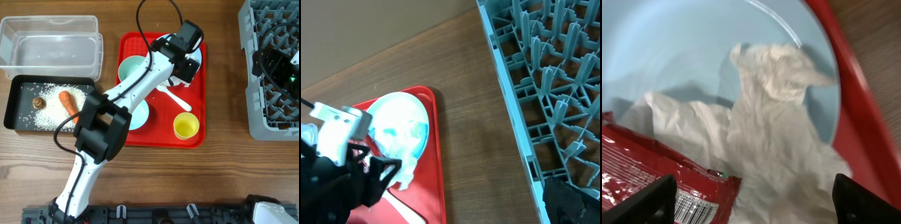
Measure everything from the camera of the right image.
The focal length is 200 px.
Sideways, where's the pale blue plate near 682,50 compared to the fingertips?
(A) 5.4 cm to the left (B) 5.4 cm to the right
A
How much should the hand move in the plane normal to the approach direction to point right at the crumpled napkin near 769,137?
0.8 cm to the right, 0.6 cm up
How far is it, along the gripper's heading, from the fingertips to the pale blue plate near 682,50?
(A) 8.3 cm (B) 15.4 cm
A
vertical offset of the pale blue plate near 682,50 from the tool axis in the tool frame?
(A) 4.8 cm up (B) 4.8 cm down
A
